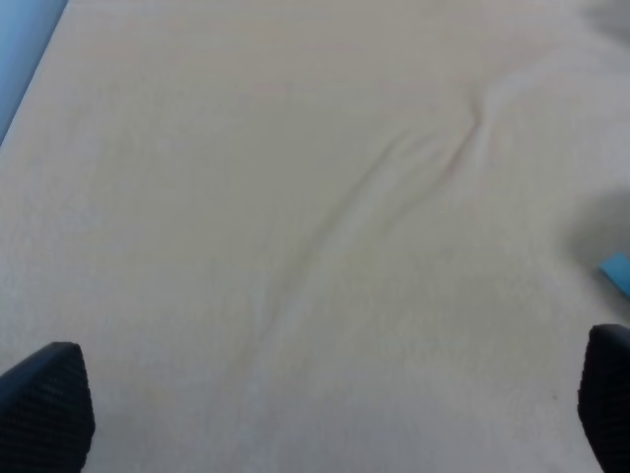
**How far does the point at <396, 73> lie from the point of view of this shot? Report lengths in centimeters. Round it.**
52cm

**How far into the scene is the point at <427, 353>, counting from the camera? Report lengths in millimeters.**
378mm

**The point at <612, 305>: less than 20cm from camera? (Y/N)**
N

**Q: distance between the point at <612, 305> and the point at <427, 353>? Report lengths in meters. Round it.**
0.13m

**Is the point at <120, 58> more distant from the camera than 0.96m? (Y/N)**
N

